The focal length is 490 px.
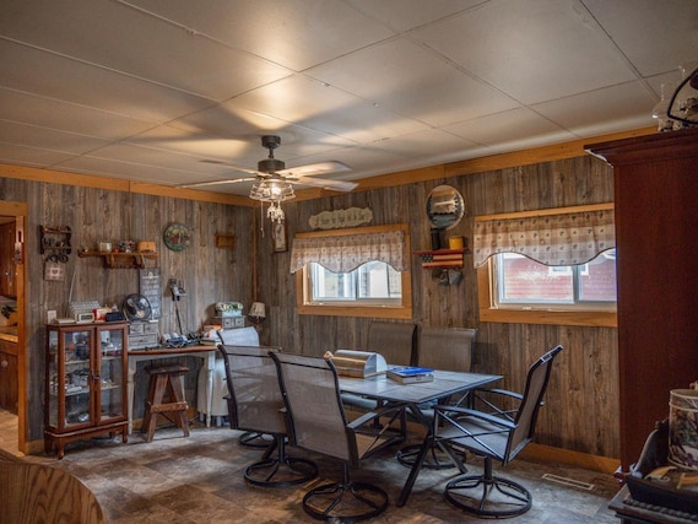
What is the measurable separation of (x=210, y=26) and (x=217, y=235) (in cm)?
391

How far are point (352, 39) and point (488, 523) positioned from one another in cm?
270

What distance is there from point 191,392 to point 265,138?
10.4ft

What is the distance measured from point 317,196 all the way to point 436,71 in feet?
10.3

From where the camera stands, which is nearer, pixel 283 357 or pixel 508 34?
pixel 508 34

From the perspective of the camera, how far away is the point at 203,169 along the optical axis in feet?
14.9

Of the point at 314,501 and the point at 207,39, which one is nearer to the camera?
the point at 207,39

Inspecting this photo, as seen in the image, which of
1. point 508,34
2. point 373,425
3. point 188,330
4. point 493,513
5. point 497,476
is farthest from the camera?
point 188,330

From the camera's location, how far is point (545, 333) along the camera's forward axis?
3.83 meters

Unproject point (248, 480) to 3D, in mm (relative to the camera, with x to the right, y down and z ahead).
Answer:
(-717, 1561, 3523)

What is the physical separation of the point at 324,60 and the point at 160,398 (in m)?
3.65

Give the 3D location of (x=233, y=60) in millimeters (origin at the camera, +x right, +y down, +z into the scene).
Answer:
(-525, -920, 2254)

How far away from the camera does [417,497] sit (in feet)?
10.5

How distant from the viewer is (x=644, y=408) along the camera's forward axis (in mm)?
1281

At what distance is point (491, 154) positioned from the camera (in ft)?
13.4

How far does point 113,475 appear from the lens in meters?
3.72

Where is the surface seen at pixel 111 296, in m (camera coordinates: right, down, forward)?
(-2.30, 0.33, 4.82)

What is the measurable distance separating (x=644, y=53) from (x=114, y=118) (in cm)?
292

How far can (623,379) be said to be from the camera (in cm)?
132

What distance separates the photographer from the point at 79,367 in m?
4.40

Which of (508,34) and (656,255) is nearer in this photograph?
(656,255)

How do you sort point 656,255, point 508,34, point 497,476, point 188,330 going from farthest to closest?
point 188,330 → point 497,476 → point 508,34 → point 656,255

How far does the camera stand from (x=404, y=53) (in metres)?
2.20
